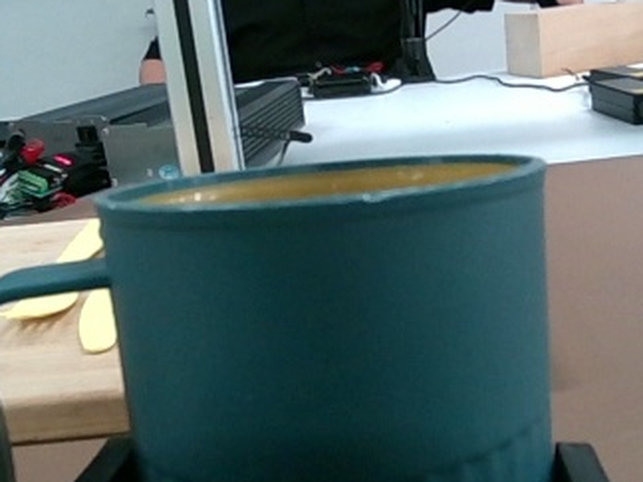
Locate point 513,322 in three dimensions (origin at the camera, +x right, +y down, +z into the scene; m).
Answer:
(0.030, 0.013, 0.118)

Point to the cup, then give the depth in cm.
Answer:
(344,393), 10.9 cm

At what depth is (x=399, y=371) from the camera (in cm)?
10.9

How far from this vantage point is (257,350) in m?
0.109

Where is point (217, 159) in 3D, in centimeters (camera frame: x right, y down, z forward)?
(-7.2, -5.8, 55.1)

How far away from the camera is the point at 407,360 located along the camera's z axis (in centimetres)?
10.9

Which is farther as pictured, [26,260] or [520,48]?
[520,48]

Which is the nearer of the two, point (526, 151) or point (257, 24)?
point (526, 151)

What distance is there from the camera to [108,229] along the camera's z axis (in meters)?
0.122

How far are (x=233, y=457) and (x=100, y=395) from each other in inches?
7.27

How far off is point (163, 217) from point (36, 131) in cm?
72.6

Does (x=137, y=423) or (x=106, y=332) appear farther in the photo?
(x=106, y=332)

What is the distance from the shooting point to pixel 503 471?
4.70 inches

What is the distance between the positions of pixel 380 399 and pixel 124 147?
0.603m

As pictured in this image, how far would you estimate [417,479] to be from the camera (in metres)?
0.112

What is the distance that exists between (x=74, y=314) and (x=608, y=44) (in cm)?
97.8

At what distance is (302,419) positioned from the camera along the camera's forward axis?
110 millimetres

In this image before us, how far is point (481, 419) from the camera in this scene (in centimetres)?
11.5
